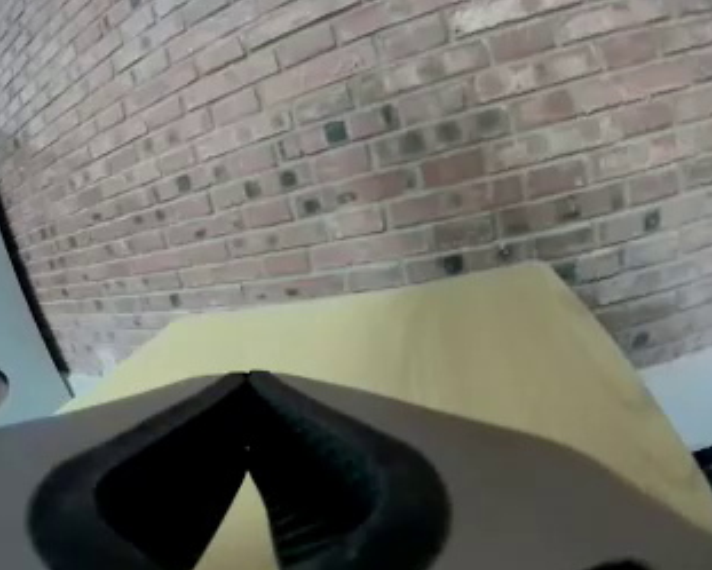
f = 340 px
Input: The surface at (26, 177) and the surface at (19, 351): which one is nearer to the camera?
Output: The surface at (26, 177).
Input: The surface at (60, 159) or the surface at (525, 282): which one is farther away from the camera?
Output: The surface at (60, 159).
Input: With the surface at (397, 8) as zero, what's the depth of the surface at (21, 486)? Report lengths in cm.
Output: Roughly -44.6 centimetres.
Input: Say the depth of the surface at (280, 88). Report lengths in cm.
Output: Roughly 57.3 centimetres.
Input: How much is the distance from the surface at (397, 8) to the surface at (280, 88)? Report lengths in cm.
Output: Roughly 26.2 centimetres.
